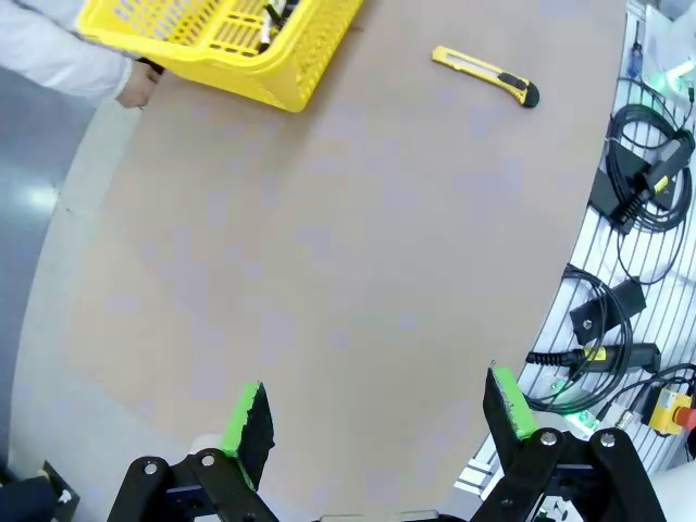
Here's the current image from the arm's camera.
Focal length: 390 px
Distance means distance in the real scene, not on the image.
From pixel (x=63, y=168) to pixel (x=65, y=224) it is 287 mm.
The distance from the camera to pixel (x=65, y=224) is 1469 mm.
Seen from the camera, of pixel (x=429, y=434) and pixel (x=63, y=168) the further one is pixel (x=63, y=168).
